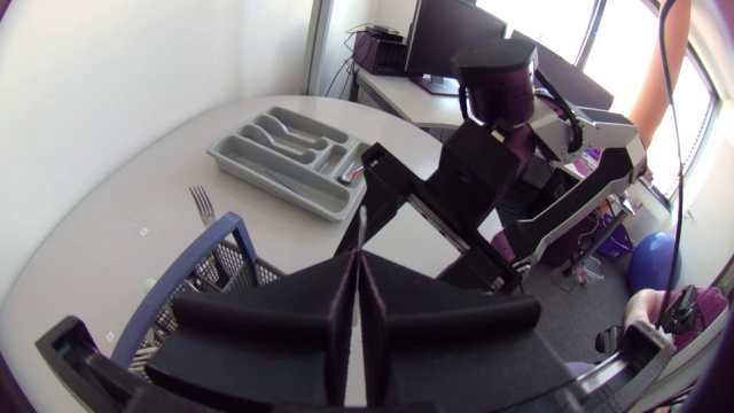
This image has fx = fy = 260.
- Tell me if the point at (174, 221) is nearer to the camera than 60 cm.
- Yes
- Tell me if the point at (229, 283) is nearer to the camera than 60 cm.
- Yes
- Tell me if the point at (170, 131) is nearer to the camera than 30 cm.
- No
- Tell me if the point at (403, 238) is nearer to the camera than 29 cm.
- No
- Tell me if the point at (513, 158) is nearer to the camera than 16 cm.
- Yes
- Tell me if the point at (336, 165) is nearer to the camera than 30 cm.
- No
